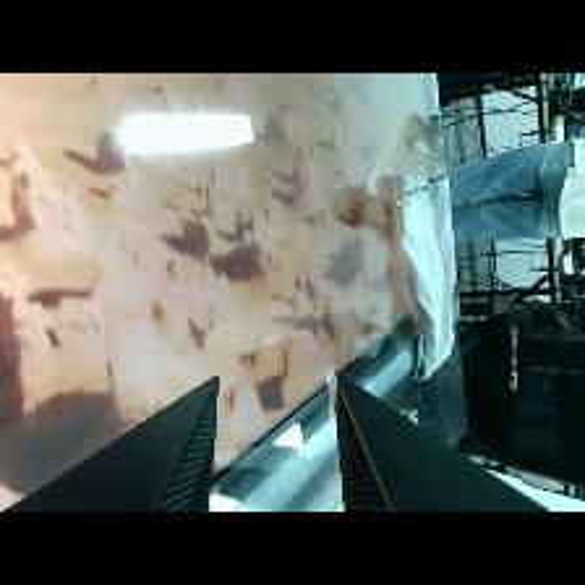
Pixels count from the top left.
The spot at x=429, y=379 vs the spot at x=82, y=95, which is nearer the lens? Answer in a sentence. That's the spot at x=82, y=95.
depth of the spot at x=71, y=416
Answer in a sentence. Its depth is about 426 mm.
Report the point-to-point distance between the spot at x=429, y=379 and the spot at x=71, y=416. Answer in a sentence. I get 783 mm.
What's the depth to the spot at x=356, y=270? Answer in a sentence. I'd estimate 836 mm.
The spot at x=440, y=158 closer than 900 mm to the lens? no
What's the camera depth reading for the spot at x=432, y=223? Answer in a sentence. The depth is 1082 mm.
